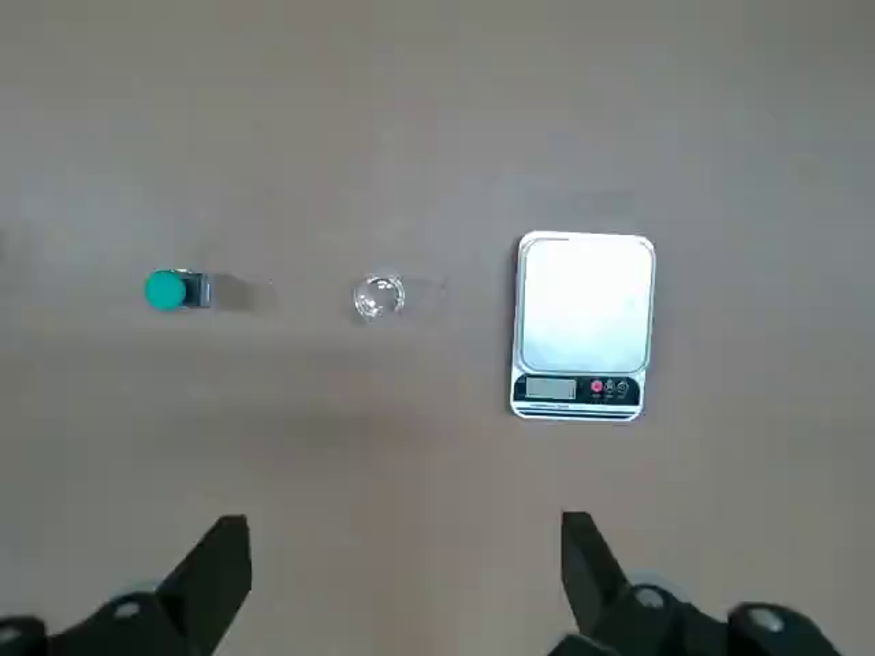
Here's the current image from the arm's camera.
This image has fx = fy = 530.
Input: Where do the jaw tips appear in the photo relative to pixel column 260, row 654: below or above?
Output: above
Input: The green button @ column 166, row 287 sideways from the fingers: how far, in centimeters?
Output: left 25.6
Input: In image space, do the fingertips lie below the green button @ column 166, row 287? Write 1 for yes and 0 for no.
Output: 1
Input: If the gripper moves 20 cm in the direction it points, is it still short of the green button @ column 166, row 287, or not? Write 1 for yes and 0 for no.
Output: 1
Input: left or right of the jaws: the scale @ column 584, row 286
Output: right
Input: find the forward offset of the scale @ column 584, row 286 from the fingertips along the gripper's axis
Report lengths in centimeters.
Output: 41.0
